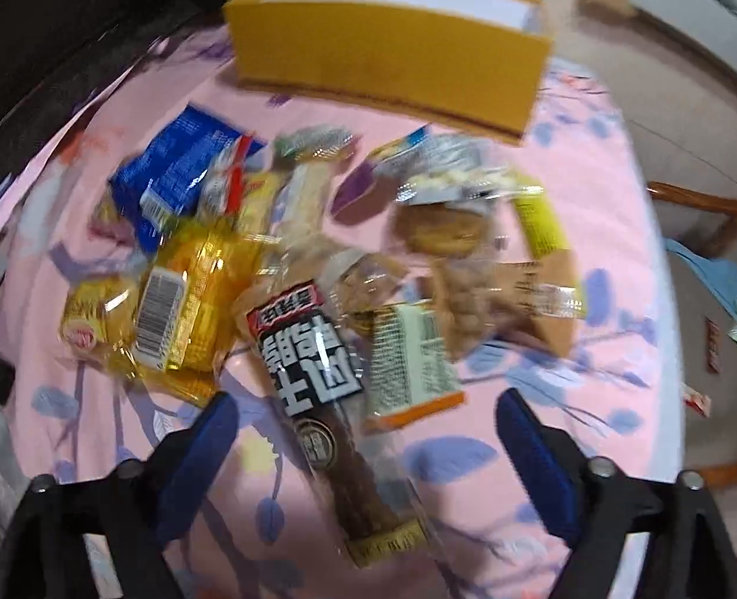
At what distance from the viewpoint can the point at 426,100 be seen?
0.306 meters

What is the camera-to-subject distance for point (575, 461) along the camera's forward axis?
73mm

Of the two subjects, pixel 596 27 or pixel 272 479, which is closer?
pixel 272 479

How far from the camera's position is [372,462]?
0.522ft

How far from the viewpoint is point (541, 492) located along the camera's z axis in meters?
0.075

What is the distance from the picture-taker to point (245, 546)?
15.7 cm

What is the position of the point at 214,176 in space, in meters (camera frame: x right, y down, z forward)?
(-0.096, -0.077, 0.201)

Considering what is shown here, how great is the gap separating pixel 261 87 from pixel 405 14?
198 mm

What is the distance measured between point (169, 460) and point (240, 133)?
0.848 ft

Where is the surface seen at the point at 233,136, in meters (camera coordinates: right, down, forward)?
(-0.106, -0.128, 0.249)

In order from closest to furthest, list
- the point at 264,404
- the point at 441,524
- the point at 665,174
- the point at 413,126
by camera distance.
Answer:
the point at 441,524, the point at 264,404, the point at 413,126, the point at 665,174

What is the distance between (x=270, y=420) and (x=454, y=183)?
0.605ft

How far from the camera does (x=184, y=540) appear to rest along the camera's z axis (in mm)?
154

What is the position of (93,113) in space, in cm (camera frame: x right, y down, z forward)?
(-39.8, -26.9, 35.4)

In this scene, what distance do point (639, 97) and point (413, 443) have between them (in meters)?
0.726

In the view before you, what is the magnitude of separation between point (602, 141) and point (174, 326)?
457mm

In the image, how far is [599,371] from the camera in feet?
0.671

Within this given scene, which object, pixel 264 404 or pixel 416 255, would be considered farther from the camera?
pixel 416 255

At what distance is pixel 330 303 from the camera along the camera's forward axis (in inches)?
6.97

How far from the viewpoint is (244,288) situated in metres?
0.201

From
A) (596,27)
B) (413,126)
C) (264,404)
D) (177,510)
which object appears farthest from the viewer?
(596,27)

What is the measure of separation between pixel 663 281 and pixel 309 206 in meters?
0.308

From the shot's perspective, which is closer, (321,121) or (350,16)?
(350,16)
